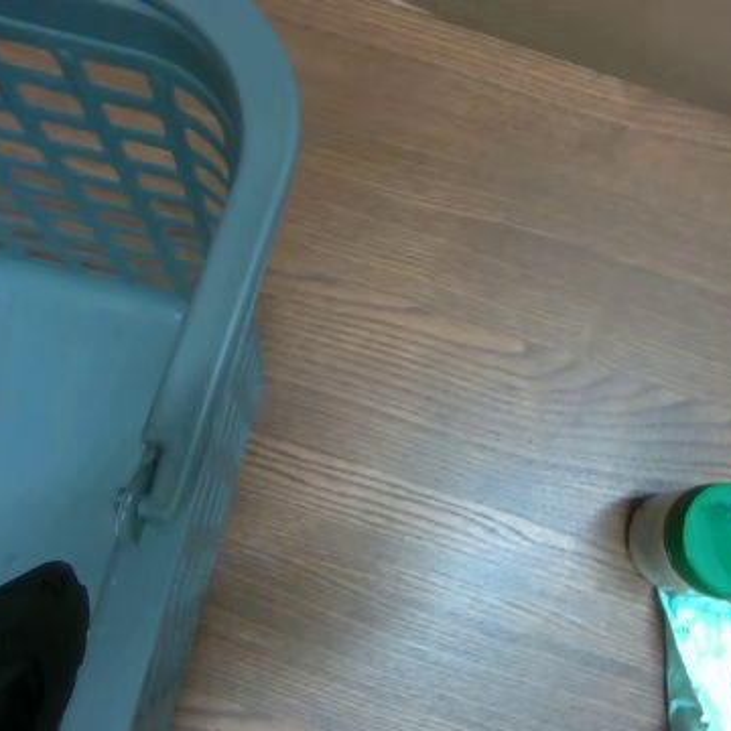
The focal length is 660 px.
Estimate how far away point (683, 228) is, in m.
0.525
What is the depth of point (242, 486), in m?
0.438
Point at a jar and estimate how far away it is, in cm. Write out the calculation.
Pixel: (707, 530)
Opposite edges: (708, 486), (708, 593)
Size in the image = 593 − 486 = 107 px
Real size ≈ 6.0 cm
Depth = focal length × real size / size in the image = 660 × 6.0 / 107 = 37.0 cm
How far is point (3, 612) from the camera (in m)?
0.076
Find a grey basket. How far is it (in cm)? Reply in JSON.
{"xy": [43, 145], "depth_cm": 28.9}
